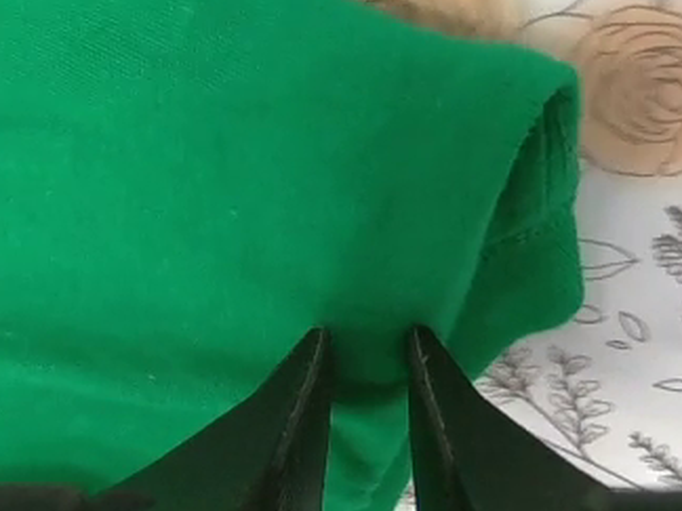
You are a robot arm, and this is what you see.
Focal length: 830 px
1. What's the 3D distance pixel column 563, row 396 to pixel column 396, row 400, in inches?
1.2 in.
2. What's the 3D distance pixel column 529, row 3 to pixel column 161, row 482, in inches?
3.2 in.
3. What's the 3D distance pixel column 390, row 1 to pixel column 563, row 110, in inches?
1.2 in.
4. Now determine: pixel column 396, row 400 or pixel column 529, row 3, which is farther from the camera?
Pixel column 396, row 400.
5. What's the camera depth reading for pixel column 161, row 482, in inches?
3.2 in.
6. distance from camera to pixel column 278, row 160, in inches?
5.4 in.
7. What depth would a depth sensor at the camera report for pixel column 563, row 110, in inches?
4.8 in.
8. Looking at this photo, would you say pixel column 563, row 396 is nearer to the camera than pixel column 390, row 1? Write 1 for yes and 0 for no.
0
